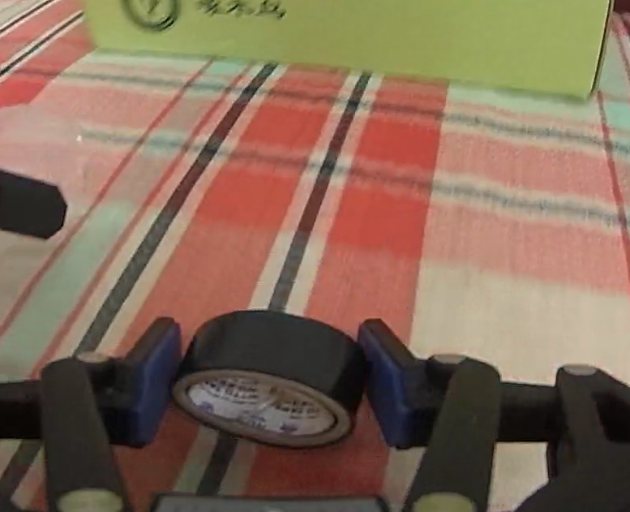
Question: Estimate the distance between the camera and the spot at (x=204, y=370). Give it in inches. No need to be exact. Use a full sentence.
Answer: In this image, the depth of the spot at (x=204, y=370) is roughly 5in.

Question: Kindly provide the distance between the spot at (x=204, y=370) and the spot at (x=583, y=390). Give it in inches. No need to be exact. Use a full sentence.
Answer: The spot at (x=204, y=370) and the spot at (x=583, y=390) sit about 3in from each other.

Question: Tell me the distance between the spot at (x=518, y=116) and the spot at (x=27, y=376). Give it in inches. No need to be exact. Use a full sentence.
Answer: Taking depth into account, the spot at (x=518, y=116) and the spot at (x=27, y=376) are 9in apart.

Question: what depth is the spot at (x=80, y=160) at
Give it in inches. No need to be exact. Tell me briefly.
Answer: The spot at (x=80, y=160) appears at a camera distance of 9in.

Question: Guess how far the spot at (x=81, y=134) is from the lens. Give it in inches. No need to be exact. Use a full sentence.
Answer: From the look of it, the spot at (x=81, y=134) is 10in from the camera.

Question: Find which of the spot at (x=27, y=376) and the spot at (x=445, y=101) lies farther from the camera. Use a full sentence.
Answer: Of the spot at (x=27, y=376) and the spot at (x=445, y=101), the more remote from the camera is the spot at (x=445, y=101).

